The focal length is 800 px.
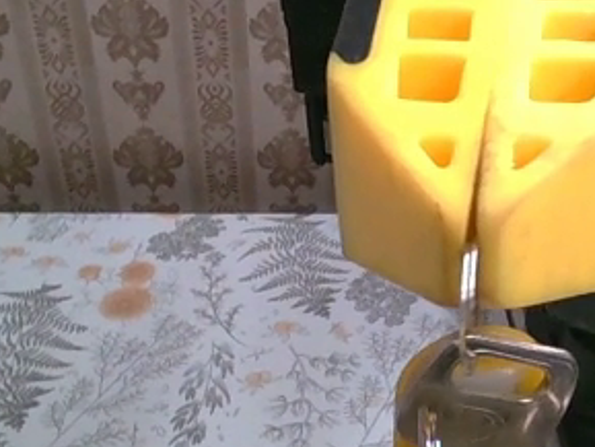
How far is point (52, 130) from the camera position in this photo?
2.681 ft

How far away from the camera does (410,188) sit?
0.338ft

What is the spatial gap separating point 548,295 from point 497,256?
13mm

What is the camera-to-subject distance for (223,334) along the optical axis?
0.63 meters

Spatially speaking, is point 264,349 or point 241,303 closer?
point 264,349

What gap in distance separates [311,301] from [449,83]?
21.77 inches

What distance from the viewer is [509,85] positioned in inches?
4.28

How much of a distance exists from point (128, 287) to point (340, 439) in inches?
9.54

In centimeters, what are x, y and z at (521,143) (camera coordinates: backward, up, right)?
(-10.3, 1.1, 3.0)

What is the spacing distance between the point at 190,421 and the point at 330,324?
13.7cm

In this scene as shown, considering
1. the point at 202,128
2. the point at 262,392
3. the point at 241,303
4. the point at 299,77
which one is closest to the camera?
the point at 299,77

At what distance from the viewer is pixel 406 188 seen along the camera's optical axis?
10.4 centimetres

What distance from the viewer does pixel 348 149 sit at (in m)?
0.12

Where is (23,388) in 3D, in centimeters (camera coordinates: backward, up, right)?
(-59.4, -11.5, -18.8)

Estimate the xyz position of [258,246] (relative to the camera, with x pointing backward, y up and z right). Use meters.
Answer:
(-0.731, -0.020, -0.033)

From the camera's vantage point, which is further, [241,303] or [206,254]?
[206,254]

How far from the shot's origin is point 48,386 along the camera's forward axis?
59.4 centimetres

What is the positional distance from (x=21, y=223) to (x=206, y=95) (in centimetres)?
20.4

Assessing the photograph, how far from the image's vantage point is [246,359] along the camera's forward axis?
0.61 metres

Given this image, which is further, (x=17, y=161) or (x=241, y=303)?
(x=17, y=161)

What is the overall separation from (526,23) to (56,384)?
539 mm

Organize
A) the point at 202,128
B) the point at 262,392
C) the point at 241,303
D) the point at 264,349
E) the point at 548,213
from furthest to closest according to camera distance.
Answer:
1. the point at 202,128
2. the point at 241,303
3. the point at 264,349
4. the point at 262,392
5. the point at 548,213

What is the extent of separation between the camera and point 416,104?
0.11m
